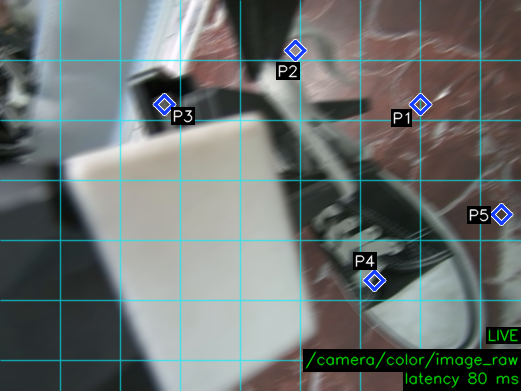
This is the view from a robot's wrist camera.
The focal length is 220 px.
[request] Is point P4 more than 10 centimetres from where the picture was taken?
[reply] yes
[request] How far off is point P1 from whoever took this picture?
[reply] 18.2 centimetres.
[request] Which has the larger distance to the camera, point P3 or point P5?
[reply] Point P5, I'd say.
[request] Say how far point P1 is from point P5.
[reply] It comes to 9.8 centimetres.
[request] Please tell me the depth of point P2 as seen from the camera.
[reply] Depth: 23.8 centimetres.
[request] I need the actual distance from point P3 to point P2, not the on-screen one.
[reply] My estimate is 19.8 centimetres.
